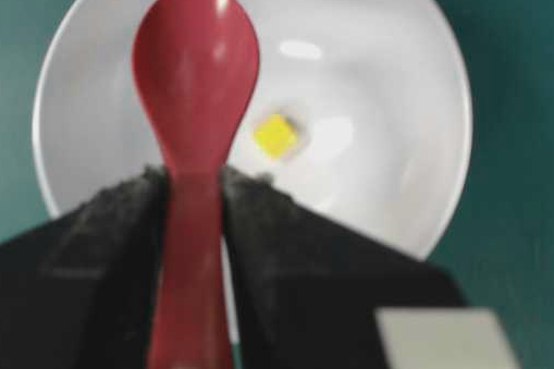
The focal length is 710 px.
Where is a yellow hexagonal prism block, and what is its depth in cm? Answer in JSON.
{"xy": [275, 134], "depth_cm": 29.4}
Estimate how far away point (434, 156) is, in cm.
24.7
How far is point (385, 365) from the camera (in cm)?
7.4
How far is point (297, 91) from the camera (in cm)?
30.0
